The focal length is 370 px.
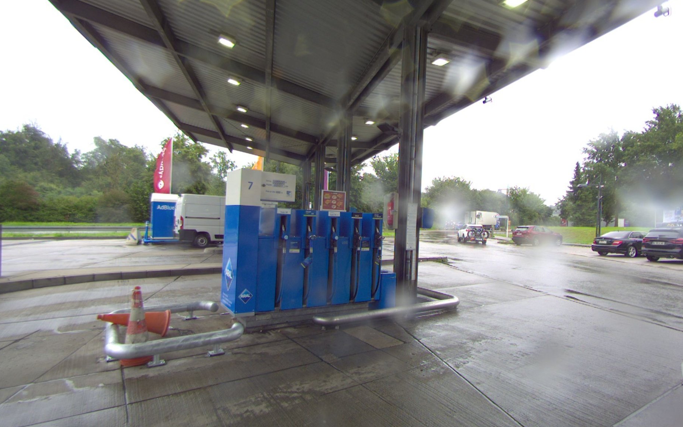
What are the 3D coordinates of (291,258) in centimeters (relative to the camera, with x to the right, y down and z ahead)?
(-68, 60, 500)

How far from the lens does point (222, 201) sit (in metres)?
5.01

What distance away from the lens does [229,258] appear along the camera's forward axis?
4.75 meters

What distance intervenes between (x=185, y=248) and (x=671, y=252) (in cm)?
2164

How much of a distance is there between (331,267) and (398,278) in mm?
1704

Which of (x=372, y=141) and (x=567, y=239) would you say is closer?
(x=372, y=141)

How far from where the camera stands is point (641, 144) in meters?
43.4

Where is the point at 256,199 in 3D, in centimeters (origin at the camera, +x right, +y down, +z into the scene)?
(-108, -17, 465)

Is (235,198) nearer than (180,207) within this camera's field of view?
Yes

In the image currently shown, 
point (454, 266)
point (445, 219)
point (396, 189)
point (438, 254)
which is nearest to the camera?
point (396, 189)

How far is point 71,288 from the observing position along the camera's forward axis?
691 cm

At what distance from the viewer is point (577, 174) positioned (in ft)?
150

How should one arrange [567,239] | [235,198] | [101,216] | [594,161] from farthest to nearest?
[594,161]
[101,216]
[567,239]
[235,198]

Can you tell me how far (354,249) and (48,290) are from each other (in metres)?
5.86

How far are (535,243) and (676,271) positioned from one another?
17.5 meters

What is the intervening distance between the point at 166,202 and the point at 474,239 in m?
22.2

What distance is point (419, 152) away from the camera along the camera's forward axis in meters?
6.55

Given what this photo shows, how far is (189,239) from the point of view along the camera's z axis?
18770 millimetres

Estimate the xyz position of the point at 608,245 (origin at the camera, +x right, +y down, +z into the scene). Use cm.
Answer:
(1469, 167, 1992)

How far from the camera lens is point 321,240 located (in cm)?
525

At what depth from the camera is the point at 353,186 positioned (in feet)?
174

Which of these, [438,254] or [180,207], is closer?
[438,254]

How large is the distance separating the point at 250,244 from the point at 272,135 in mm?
15792
